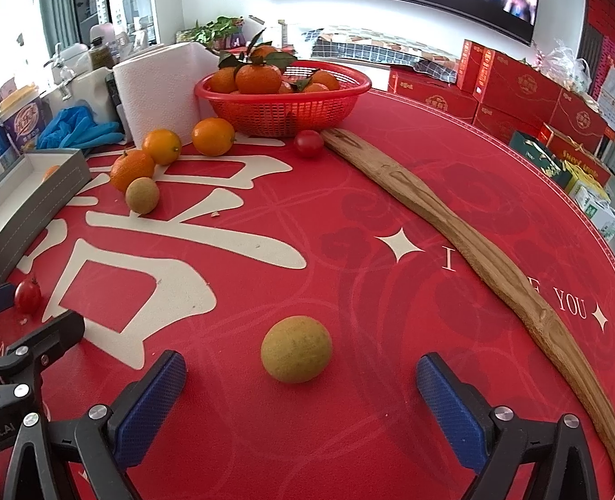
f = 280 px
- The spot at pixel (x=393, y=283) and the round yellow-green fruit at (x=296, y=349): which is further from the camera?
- the spot at pixel (x=393, y=283)
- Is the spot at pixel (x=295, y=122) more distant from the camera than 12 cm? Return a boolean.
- true
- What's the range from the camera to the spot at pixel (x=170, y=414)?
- ~9.2 cm
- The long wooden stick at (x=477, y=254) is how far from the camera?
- ~14.6 cm
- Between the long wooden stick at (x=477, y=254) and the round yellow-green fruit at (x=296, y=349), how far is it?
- ~12.4 cm
